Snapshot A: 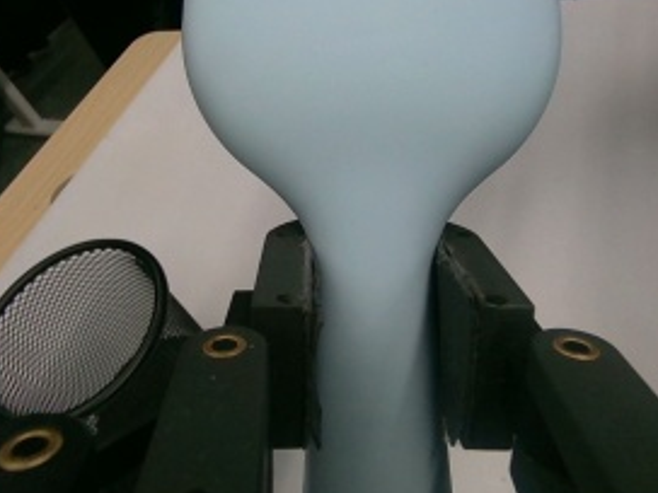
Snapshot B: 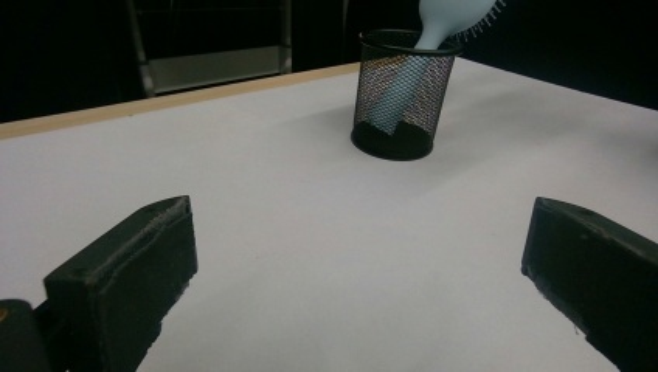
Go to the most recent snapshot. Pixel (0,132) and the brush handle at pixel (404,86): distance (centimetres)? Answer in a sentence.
The distance from pixel (0,132) to the brush handle at pixel (404,86) is 40.7 centimetres.
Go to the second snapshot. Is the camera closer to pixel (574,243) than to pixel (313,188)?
Yes
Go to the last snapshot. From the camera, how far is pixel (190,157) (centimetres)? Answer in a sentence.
Relative to the camera, pixel (190,157) sits at a depth of 29.4 centimetres.
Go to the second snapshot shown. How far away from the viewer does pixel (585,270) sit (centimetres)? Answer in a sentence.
From where the picture was taken, pixel (585,270) is about 7.1 centimetres away.
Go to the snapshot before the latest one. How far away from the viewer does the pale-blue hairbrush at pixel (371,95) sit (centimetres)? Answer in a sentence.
The estimated depth of the pale-blue hairbrush at pixel (371,95) from the camera is 7.5 centimetres.
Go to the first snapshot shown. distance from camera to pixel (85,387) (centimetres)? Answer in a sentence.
The distance between the camera and pixel (85,387) comes out to 26.8 centimetres.
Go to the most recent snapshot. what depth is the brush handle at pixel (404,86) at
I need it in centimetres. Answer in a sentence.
The distance between the camera and the brush handle at pixel (404,86) comes out to 27.6 centimetres.
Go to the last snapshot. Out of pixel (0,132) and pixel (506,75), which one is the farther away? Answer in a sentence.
Of pixel (0,132) and pixel (506,75), the one with the larger depth is pixel (506,75).
